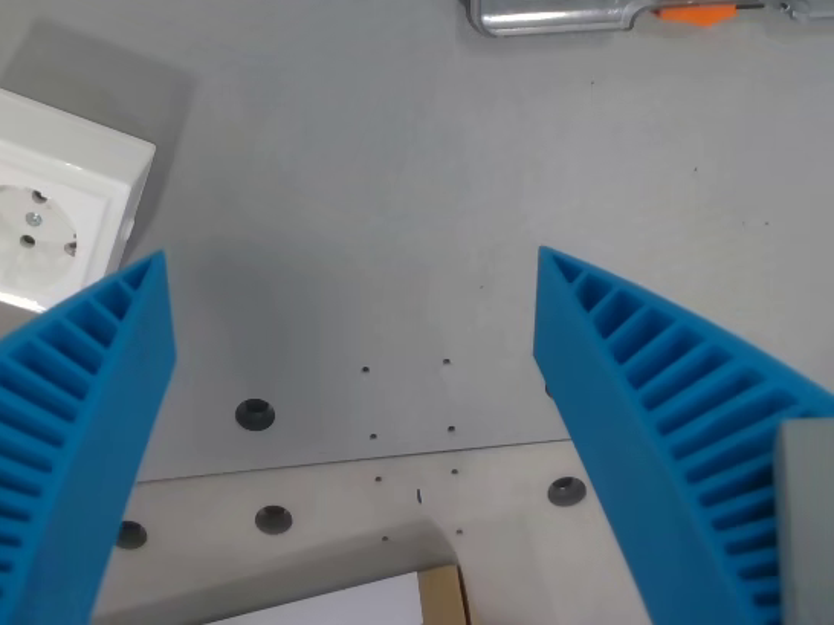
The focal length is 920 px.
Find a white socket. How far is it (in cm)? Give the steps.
Pixel: (42, 182)
Endpoints: (5, 302), (62, 111)
Size in the image = √((62 - 5)² + (302 - 111)²) = 199 px
True size ≈ 7.4 cm
Distance from the camera = focal length · true size / size in the image = 920 · 7.4 / 199 = 34.2 cm
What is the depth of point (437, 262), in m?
0.386
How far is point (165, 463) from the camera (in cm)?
42.8
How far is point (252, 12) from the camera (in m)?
0.341
